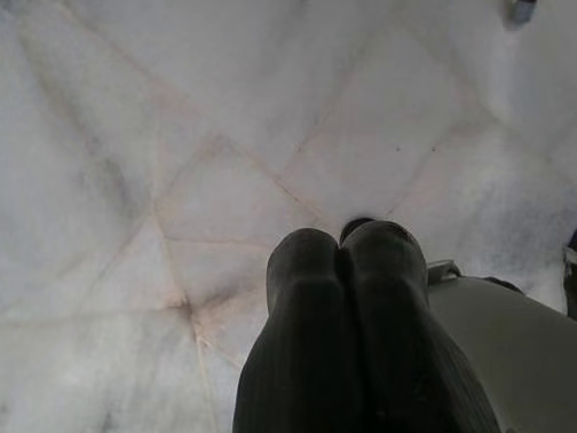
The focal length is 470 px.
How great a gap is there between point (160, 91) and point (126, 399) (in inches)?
16.80

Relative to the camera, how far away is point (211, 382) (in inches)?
25.27

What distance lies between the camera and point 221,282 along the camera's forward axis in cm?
63.1

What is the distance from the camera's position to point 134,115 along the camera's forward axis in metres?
0.633

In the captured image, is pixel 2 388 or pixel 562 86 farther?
pixel 2 388

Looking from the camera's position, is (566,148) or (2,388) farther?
(2,388)

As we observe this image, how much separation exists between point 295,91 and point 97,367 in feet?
1.531

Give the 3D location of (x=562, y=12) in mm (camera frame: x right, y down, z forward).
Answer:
(347, -259, 588)

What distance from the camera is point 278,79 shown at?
617 millimetres

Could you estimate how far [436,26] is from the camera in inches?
23.60

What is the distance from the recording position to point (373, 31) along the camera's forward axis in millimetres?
605

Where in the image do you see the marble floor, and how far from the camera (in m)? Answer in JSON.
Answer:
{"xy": [109, 130], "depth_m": 0.636}

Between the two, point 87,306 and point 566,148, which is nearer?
point 566,148

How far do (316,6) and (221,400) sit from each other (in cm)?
54.2

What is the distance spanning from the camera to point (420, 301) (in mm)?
70

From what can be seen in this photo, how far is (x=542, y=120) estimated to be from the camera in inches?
23.32

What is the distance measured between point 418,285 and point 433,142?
0.562m

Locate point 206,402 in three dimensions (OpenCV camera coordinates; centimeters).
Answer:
(-11.4, 25.9, 64.5)
